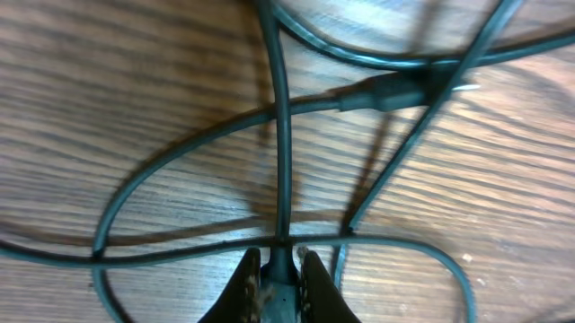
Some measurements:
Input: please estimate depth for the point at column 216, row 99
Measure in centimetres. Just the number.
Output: 9.0
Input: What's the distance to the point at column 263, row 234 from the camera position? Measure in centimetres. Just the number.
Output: 11.3
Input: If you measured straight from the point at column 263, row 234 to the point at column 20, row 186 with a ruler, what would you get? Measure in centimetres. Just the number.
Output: 8.3
